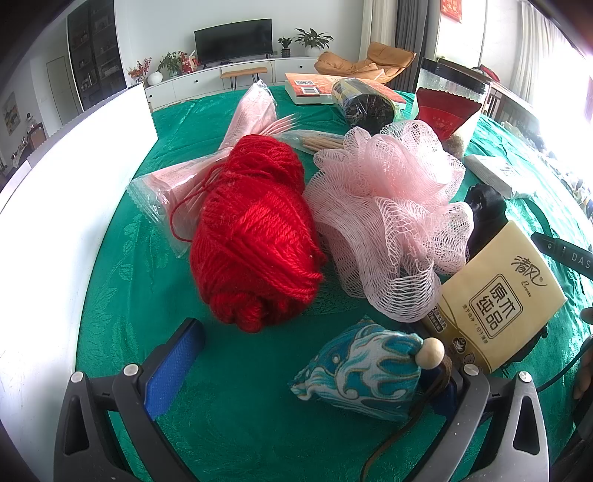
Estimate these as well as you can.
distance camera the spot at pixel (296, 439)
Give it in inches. It's roughly 3.1 inches from the lens.
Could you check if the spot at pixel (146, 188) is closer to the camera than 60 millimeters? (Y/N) N
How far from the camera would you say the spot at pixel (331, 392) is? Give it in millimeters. 75 millimeters from the camera.
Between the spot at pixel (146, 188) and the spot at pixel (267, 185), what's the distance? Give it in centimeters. Roughly 8.0 centimeters.
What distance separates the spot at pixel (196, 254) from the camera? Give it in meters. Looks like 0.087 meters.
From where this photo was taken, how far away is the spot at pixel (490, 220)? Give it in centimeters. Approximately 10.2 centimeters.
